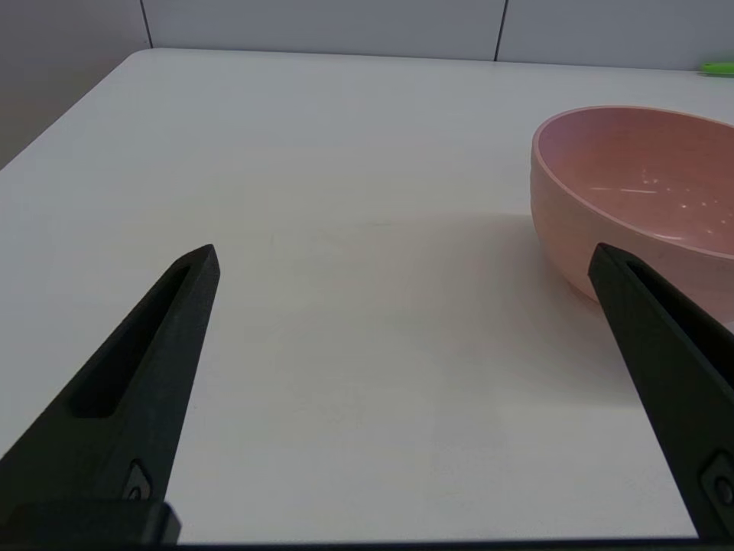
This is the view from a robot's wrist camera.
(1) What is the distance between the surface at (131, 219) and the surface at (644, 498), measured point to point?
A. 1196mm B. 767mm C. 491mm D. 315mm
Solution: D.
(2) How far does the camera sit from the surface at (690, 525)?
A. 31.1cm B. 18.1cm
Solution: B.
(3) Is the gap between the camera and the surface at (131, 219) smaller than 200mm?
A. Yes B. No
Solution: B.
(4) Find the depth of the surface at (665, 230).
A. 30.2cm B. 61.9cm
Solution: A.
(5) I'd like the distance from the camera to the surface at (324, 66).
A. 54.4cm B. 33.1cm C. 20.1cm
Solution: A.
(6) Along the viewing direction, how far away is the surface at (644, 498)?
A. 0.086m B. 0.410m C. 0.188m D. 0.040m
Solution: C.
